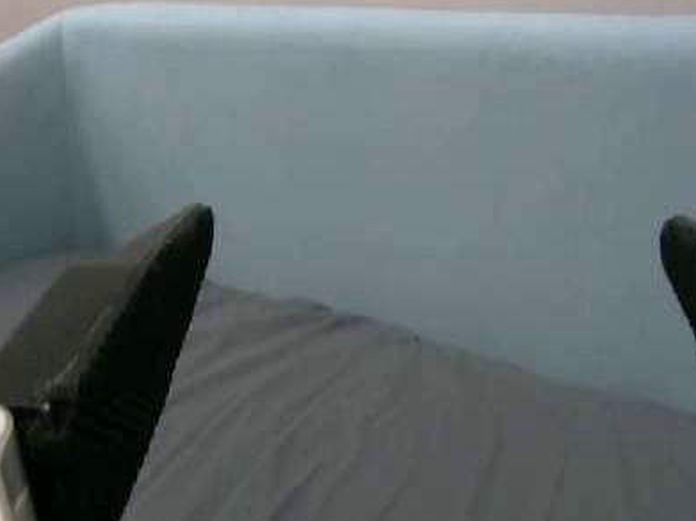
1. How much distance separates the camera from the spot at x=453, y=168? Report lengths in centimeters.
83.4 centimeters
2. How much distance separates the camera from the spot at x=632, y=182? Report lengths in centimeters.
71.6 centimeters
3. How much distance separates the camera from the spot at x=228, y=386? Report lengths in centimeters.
70.4 centimeters
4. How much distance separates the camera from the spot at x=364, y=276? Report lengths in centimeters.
93.7 centimeters
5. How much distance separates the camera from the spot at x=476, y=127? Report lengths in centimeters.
80.8 centimeters
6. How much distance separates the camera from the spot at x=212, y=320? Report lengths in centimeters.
84.5 centimeters
